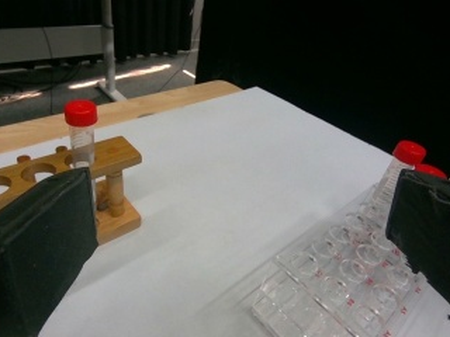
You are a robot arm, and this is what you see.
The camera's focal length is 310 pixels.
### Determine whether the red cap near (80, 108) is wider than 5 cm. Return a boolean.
false

